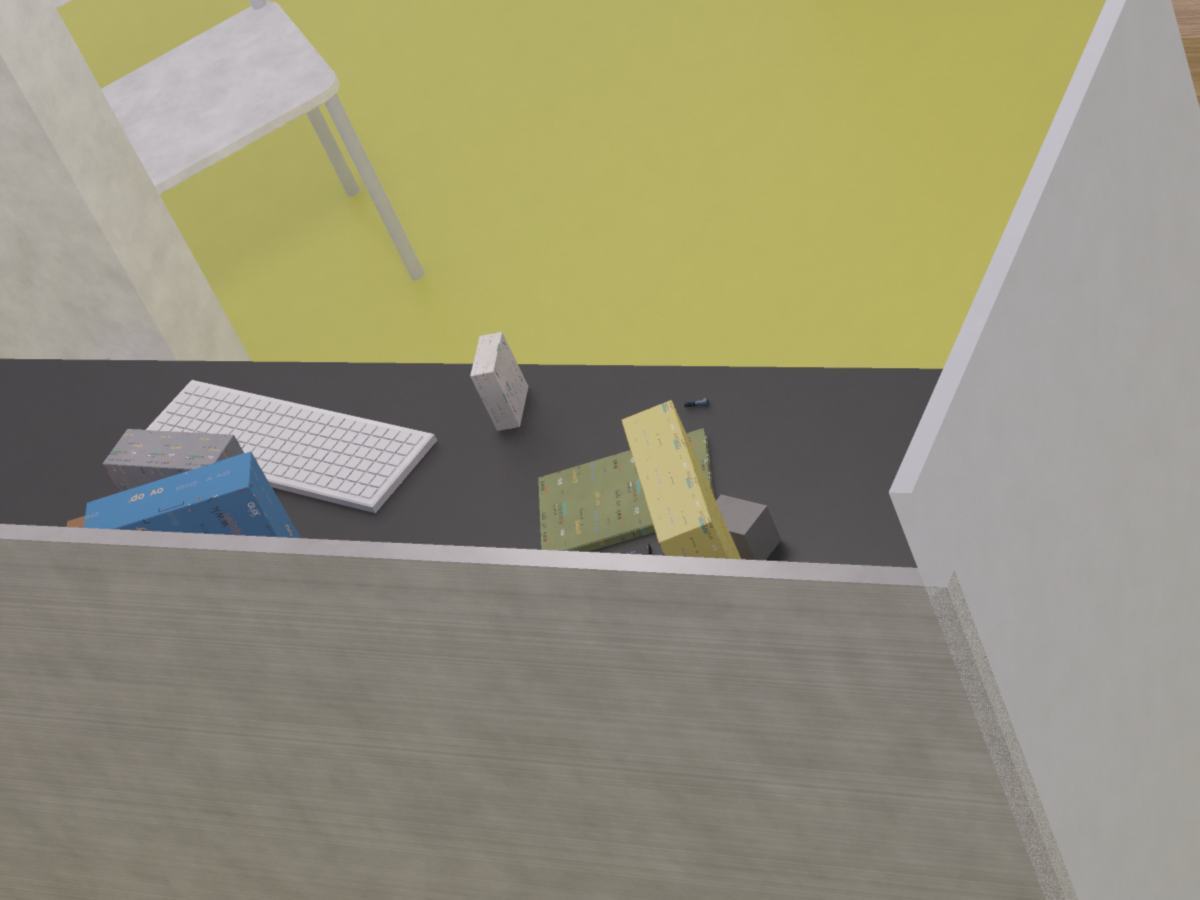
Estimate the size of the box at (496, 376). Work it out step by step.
Real span ~ 11.4 cm
Edges: (479, 339), (519, 424)
Span in pixels = sqrt((519 - 479)**2 + (424 - 339)**2) = 94 px
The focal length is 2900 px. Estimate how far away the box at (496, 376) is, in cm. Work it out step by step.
Distance from the camera = focal length * real span / span in pixels = 2900 * 11.4 / 94 = 351.7 cm
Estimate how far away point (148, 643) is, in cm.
295.3
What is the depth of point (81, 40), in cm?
667.4
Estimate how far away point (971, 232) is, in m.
5.009
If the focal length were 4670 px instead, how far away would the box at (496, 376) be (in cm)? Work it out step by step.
Distance from the camera = focal length * real span / span in pixels = 4670 * 11.4 / 94 = 566.4 cm
